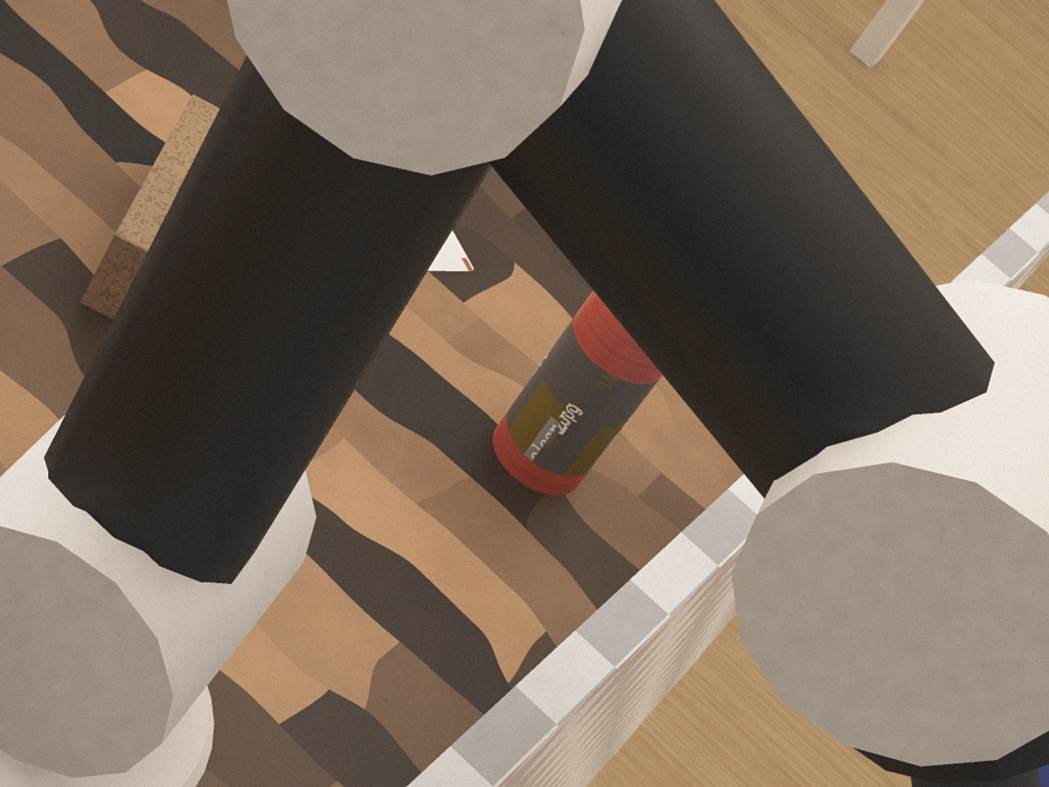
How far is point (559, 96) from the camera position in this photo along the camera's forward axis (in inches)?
23.28

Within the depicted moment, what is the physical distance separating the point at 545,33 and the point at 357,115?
62mm

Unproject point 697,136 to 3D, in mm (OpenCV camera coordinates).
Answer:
(47, -70, 619)

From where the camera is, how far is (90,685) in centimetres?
76.4

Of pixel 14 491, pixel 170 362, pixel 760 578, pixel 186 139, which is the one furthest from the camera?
pixel 186 139

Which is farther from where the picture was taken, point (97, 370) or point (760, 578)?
point (97, 370)

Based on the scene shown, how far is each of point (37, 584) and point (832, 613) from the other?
10.50 inches

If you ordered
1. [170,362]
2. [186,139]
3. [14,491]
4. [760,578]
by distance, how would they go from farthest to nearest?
[186,139] → [14,491] → [170,362] → [760,578]

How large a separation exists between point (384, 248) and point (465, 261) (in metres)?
0.552

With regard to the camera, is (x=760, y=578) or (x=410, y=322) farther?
(x=410, y=322)

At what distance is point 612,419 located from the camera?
3.579 ft

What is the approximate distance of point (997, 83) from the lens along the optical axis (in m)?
3.648

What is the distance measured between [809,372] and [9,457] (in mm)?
449

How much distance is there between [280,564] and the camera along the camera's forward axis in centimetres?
81.9

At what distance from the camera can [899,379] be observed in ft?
2.098

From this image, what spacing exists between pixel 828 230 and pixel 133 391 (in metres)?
0.229

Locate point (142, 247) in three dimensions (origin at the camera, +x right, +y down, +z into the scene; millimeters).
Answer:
(-173, -66, 1030)

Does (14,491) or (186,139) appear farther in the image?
(186,139)

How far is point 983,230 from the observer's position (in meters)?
3.287

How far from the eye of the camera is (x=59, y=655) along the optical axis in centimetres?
76.3

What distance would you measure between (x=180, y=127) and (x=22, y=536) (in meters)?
0.403

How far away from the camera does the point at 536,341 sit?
3.950 ft

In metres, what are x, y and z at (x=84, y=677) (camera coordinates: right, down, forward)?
(-0.147, 0.095, 0.763)
